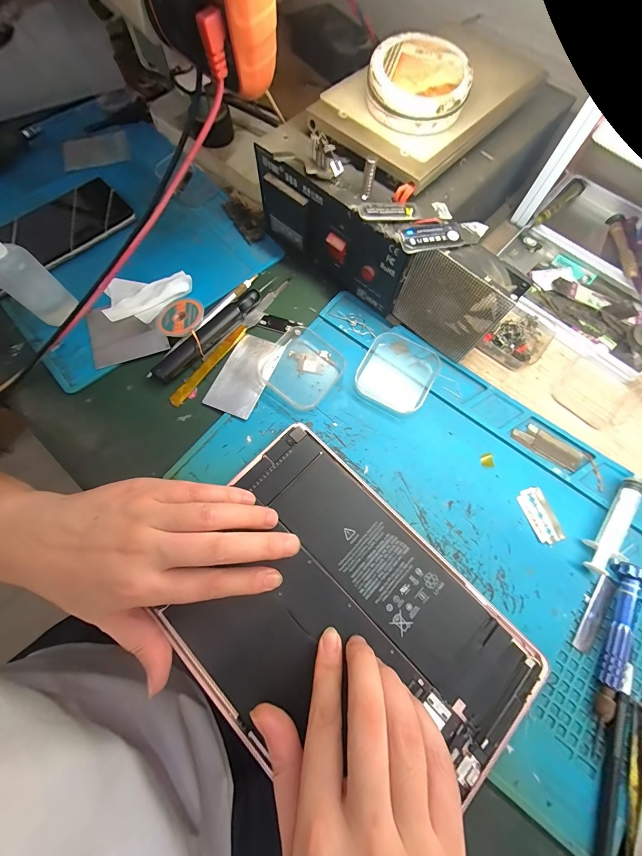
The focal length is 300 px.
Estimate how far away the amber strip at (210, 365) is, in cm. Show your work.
Edge pixels: (244, 324), (171, 404)
Physical size across the line of sight ≈ 10.0 cm
Apparent size = √((244 - 171)² + (404 - 324)²) = 108 px
Depth = focal length · physical size / apparent size = 300 · 10.0 / 108 = 27.8 cm
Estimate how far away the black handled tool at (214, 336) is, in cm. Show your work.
Edge pixels: (151, 379), (271, 282)
Physical size across the line of sight ≈ 14.4 cm
Apparent size = √((271 - 151)² + (379 - 282)²) = 154 px
Depth = focal length · physical size / apparent size = 300 · 14.4 / 154 = 28.1 cm
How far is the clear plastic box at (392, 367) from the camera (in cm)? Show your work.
Edge pixels: (364, 357), (430, 389)
Physical size across the line of sight ≈ 6.7 cm
Apparent size = √((430 - 364)² + (389 - 357)²) = 73 px
Depth = focal length · physical size / apparent size = 300 · 6.7 / 73 = 27.5 cm
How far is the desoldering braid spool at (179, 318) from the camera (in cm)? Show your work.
Edge pixels: (156, 319), (203, 319)
Physical size across the line of sight ≈ 4.3 cm
Apparent size = 203 - 156 = 47 px
Depth = focal length · physical size / apparent size = 300 · 4.3 / 47 = 27.4 cm
